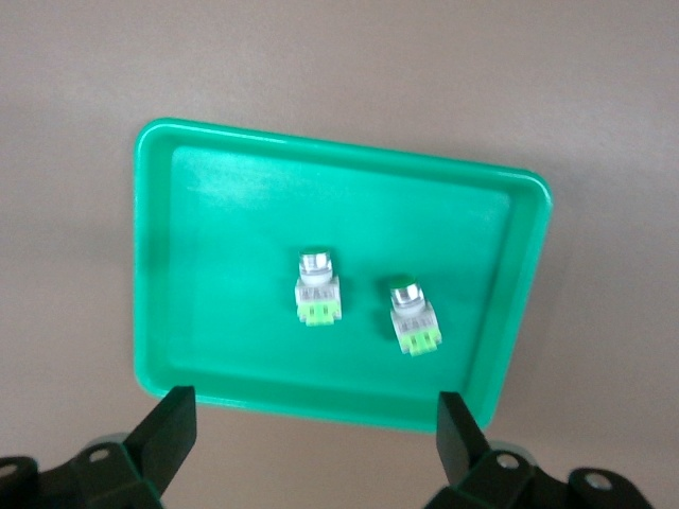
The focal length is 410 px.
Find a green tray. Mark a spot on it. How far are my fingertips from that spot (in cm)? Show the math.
Where the fingertips would meet: at (317, 414), depth ≈ 16.4 cm
Green tray: at (231, 200), depth ≈ 35.4 cm
Ahead = object depth - fingertip depth = 35.4 - 16.4 = 19.0 cm
Right of the fingertips ≈ -8.5 cm
Down from the fingertips ≈ -11.2 cm
Total distance = √(ahead² + right² + down²) = √(19.0² + (-8.5)² + (-11.2)²) = 23.6 cm
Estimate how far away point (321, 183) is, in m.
0.35
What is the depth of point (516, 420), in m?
0.42
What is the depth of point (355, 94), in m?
0.33
